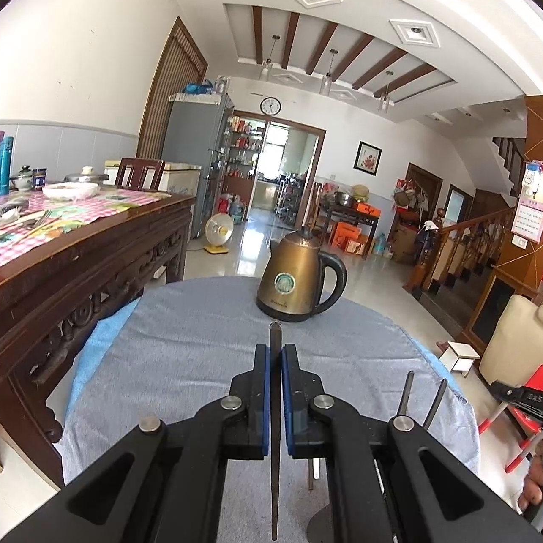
What's the minimum gripper opening that fits around the bronze electric kettle, in millimetres?
207 mm
If I'm looking through this camera, how far away is the thin dark metal utensil, in millimetres?
113 mm
How far off is the carved dark wooden sideboard from whoever took this picture, in millimetres?
291 mm
